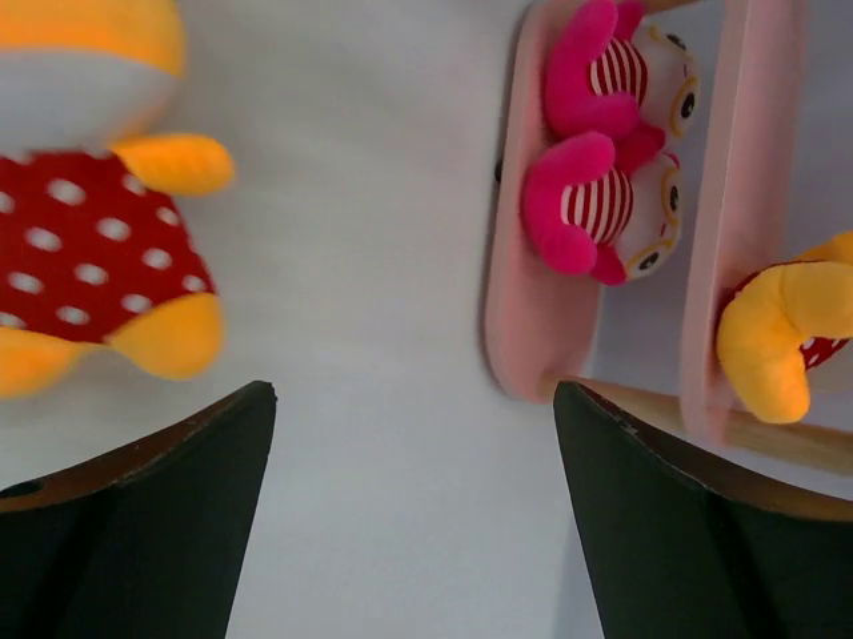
(1) Along the gripper's pointing direction, how far is the fingertip plane from the yellow toy near (787, 322)? Give it in inches. Digits only.
Solution: 4.4
(2) how much do we shift the wrist sideways to center the fingers on the peach-headed toy near (101, 269)
Give it in inches. Digits only. Count right as positive.
Solution: -4.8
(3) how far in front of the tool tip is the peach-headed toy near (101, 269), along the approach
Give it in inches. Digits only.
Solution: 2.6
(4) Lateral shift needed to align the end effector with the yellow toy near (787, 322)? Give it in inches. Digits only. Use signs: + is right.
Solution: 8.4
